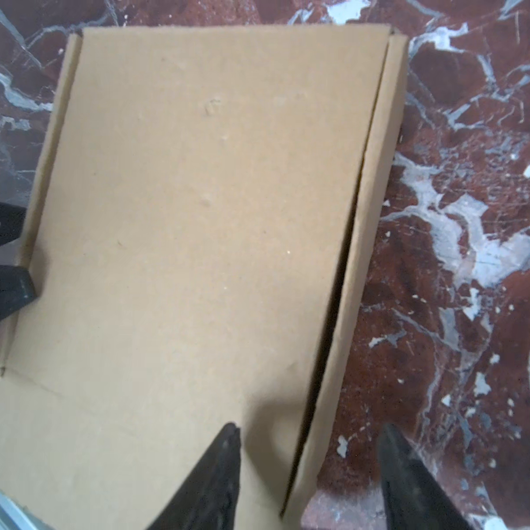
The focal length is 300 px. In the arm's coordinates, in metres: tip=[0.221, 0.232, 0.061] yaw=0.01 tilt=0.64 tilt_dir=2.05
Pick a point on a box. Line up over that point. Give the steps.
Box: pixel (217, 157)
Where the gripper would land: (303, 436)
Error right in the picture ≈ -0.034 m
Error up in the picture ≈ 0.091 m
Picture right, in the arm's axes = (cos(yaw), sin(yaw)) = (cos(0.01), sin(0.01)) = (1.000, 0.010)
Picture up, in the arm's axes = (-sin(yaw), cos(yaw)) = (-0.010, 1.000)
Move = error right × picture right + error up × picture up = -0.034 × (1.000, 0.010) + 0.091 × (-0.010, 1.000) = (-0.035, 0.091) m
Goal = tip + move = (0.221, 0.232) + (-0.035, 0.091) = (0.186, 0.323) m
Length of the move = √((-0.035)² + 0.091²) = 0.097 m
Already lined up (within 0.02 m)? 0.097 ≥ 0.02, so no
